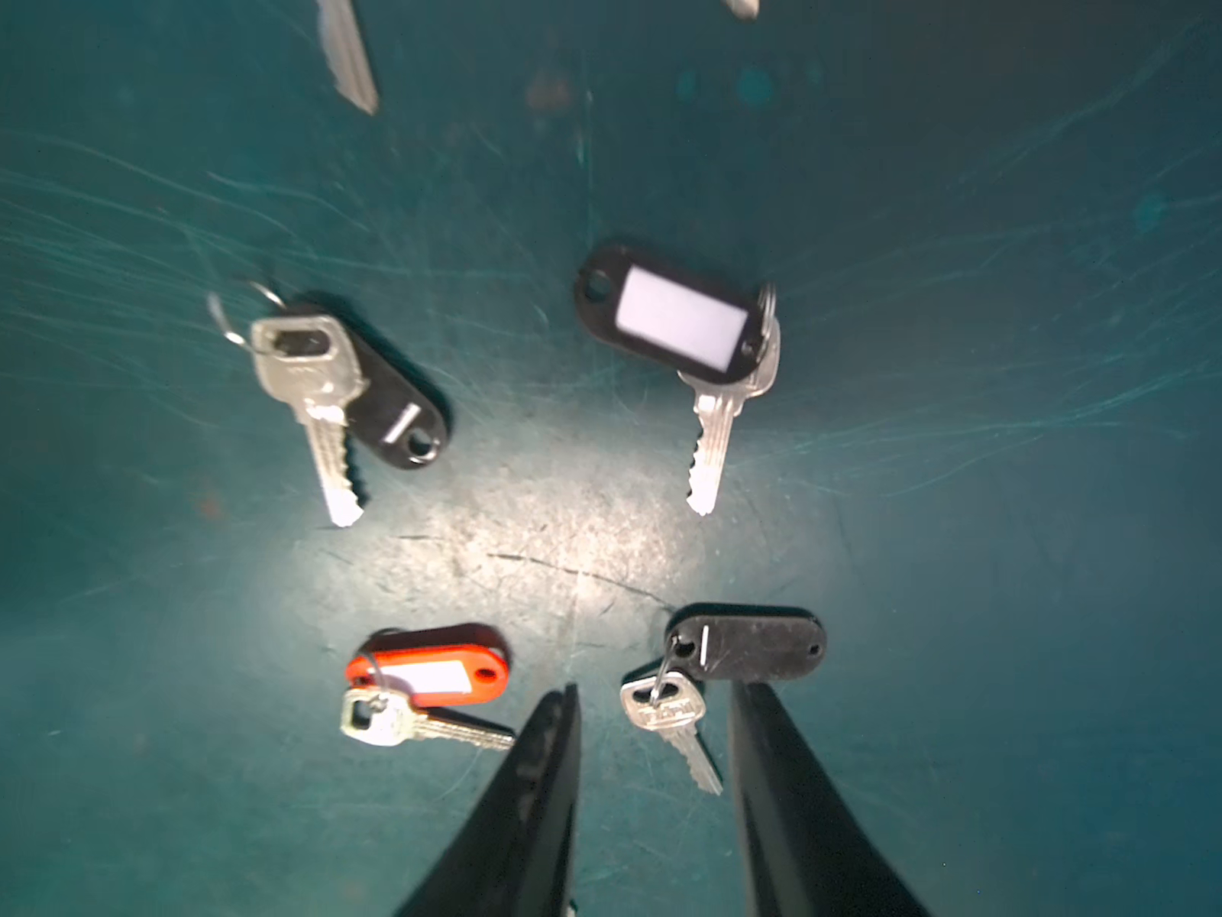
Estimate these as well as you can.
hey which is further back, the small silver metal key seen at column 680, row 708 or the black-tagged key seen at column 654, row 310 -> The small silver metal key.
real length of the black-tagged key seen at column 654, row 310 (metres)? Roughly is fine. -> Maybe 0.05 m.
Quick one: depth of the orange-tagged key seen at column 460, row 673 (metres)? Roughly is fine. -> I'd estimate 0.15 m.
